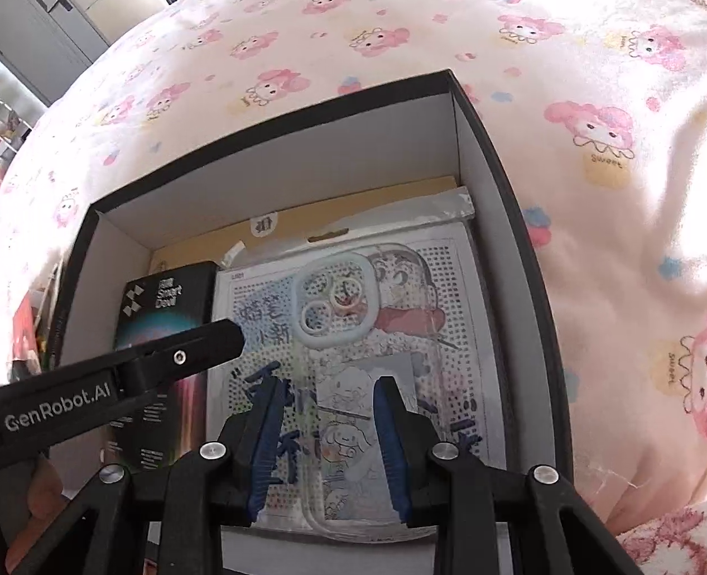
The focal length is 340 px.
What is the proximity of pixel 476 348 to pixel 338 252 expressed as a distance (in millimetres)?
101

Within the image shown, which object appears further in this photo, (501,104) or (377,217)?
(501,104)

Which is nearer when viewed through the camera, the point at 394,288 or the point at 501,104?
the point at 394,288

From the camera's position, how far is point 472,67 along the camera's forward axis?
29.3 centimetres

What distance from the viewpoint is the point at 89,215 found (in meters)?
0.226

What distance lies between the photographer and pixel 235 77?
15.53 inches

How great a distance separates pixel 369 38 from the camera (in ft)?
1.200

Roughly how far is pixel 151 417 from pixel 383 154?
24.1cm

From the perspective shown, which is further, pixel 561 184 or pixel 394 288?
pixel 561 184

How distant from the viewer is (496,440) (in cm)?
14.5

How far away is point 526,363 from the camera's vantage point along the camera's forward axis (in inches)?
5.18

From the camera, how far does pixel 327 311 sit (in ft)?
0.648

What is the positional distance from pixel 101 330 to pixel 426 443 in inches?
10.69

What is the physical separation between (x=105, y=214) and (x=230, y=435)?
0.259 metres

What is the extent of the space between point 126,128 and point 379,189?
46.5cm

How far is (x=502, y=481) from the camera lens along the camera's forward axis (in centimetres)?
6.8

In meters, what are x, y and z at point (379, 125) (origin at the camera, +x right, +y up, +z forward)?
(0.017, 0.099, 0.194)

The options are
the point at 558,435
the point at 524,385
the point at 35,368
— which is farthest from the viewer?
the point at 35,368

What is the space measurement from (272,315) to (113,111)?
60.0cm

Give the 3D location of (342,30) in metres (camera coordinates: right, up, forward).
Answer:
(-0.008, 0.365, 0.391)

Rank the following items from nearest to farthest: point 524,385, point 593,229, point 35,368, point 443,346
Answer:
point 524,385
point 443,346
point 593,229
point 35,368

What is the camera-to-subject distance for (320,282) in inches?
8.16

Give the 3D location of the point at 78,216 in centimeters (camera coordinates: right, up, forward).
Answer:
(-39.3, 10.7, 37.3)
